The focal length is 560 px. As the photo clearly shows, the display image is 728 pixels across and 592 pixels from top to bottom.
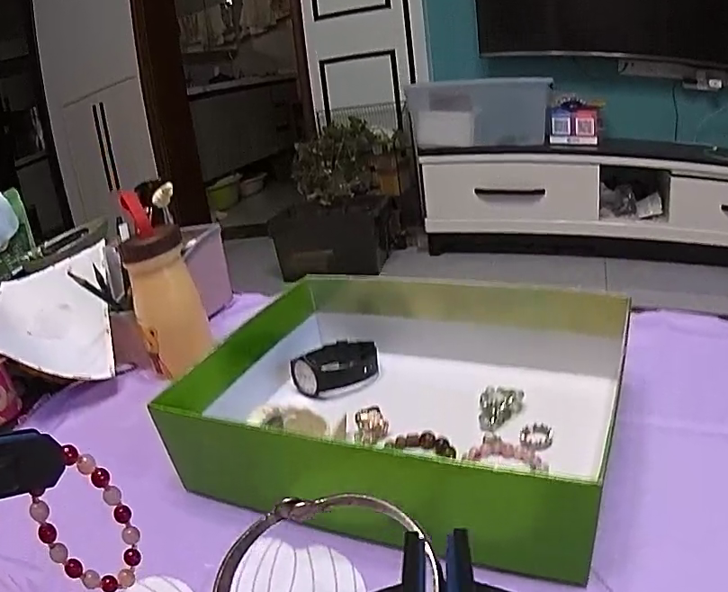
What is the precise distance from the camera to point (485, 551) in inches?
10.06

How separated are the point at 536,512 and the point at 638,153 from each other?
173.0 centimetres

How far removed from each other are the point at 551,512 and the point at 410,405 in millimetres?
195

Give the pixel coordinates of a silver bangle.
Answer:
(267, 569)

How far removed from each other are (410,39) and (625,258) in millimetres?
1168

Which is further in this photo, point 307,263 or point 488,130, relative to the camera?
point 307,263

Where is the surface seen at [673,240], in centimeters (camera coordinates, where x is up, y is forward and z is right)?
(22.8, 166.8, 102.9)

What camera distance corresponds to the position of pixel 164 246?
0.49m

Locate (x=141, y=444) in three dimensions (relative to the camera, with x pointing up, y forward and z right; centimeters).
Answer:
(-11.5, 42.8, -19.0)

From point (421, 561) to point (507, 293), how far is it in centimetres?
33.2

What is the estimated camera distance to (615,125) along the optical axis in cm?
189.6

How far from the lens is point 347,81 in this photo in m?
2.17

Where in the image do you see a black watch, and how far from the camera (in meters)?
(337, 367), 0.479 meters

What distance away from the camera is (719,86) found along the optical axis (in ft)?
5.39

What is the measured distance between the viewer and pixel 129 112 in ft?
8.62

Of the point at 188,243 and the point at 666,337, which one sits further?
the point at 188,243

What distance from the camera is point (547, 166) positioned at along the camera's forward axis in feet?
5.70

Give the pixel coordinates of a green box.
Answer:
(379, 485)

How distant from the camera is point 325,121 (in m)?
2.27

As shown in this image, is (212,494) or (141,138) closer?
(212,494)
